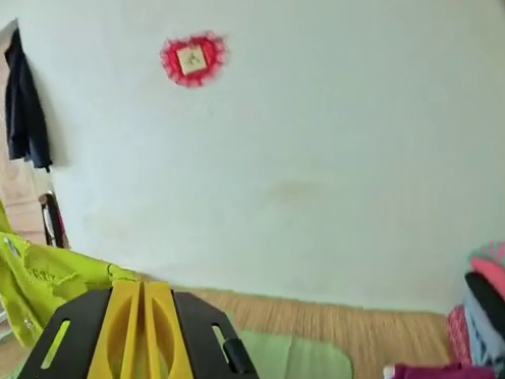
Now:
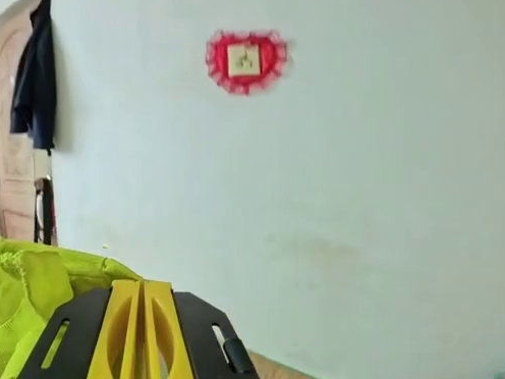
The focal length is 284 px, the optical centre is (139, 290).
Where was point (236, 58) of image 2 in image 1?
[186, 59]
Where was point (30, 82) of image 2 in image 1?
[19, 112]
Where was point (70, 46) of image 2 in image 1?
[49, 76]
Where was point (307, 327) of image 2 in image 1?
[296, 260]
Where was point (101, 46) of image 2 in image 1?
[75, 71]
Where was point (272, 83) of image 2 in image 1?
[218, 71]
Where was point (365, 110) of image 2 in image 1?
[293, 73]
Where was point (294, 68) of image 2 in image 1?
[233, 56]
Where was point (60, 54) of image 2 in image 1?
[40, 83]
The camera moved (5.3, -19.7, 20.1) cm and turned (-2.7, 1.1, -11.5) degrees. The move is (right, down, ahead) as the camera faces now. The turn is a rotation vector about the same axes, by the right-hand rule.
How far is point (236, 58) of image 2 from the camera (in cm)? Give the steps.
Match in image 1: (186, 59)
Lens distortion: too large to triangulate
Estimated depth ≈ 78.3 cm
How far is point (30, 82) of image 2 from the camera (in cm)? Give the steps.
Match in image 1: (19, 112)
Lens distortion: too large to triangulate
Estimated depth ≈ 122.8 cm
